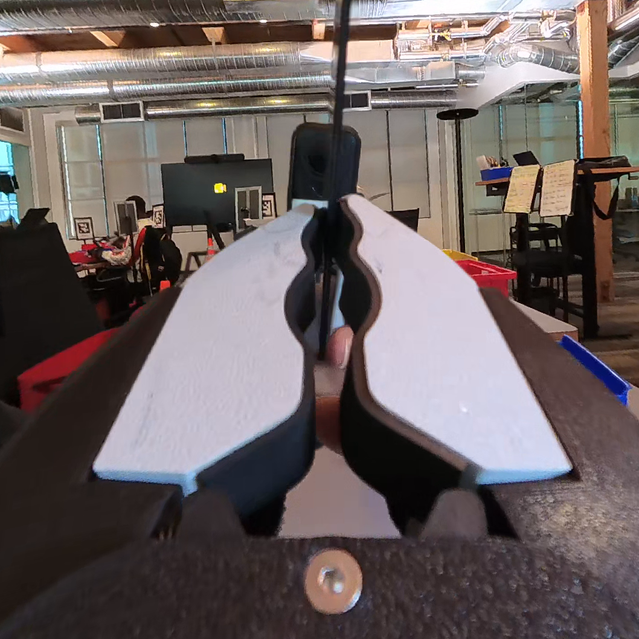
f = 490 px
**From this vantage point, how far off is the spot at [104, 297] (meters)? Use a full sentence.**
The estimated depth of the spot at [104, 297] from the camera is 4.276 meters.

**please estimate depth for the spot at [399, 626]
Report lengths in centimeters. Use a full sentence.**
The spot at [399, 626] is at a depth of 5.2 centimeters.

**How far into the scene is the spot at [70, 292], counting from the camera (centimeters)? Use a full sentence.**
The spot at [70, 292] is at a depth of 127.8 centimeters.

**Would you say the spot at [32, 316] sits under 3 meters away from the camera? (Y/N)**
Y

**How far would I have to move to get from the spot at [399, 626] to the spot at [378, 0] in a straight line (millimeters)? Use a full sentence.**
The distance from the spot at [399, 626] to the spot at [378, 0] is 4208 millimeters.

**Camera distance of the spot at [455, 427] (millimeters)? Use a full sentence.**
Along the camera's viewing axis, the spot at [455, 427] is 72 millimeters out.

